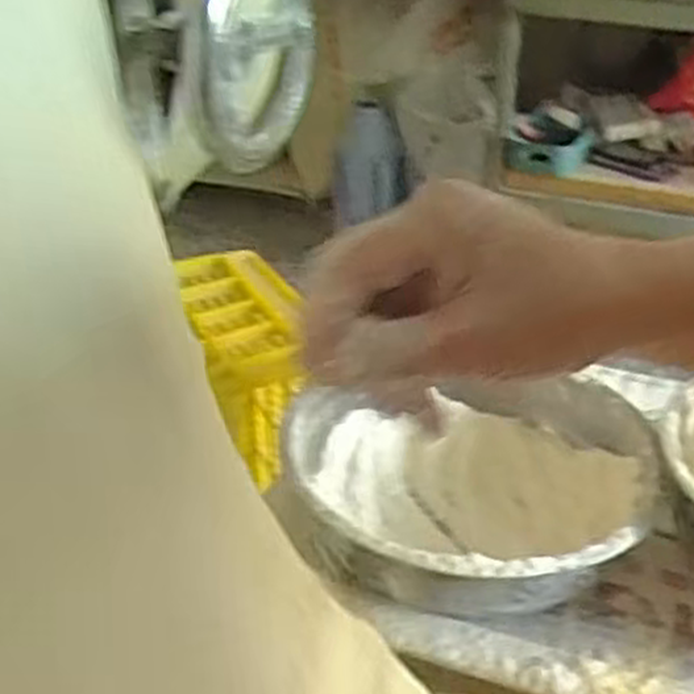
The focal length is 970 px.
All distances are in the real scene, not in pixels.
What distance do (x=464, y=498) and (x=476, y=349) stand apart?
0.360m

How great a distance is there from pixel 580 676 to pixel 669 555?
5.93 inches

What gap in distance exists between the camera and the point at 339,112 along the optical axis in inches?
84.01

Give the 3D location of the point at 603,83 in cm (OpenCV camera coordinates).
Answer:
(52.9, -54.3, 196.5)

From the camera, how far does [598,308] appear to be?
0.334 meters

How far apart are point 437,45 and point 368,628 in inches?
75.81

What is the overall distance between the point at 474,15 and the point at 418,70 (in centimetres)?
17.4

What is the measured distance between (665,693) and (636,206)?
4.566 ft

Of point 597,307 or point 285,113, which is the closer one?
point 597,307

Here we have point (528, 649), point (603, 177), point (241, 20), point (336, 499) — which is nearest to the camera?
point (241, 20)

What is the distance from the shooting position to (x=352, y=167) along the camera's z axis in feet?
7.209

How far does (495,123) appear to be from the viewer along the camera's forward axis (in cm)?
192.8

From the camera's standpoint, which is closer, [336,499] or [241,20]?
[241,20]

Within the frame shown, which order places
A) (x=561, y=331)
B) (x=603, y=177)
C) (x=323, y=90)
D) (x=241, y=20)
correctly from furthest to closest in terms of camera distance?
(x=323, y=90)
(x=603, y=177)
(x=241, y=20)
(x=561, y=331)

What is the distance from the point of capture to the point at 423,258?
1.077 feet

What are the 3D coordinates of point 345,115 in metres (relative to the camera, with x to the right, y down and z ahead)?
(-0.003, -0.517, 2.145)

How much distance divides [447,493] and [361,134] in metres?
1.601

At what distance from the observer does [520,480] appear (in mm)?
677

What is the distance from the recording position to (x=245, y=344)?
1.004 m

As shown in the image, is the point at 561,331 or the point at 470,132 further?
the point at 470,132

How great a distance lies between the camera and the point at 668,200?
179.5 centimetres

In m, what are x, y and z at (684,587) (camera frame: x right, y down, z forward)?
(0.214, 0.153, 0.610)

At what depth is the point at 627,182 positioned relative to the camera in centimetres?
180.2
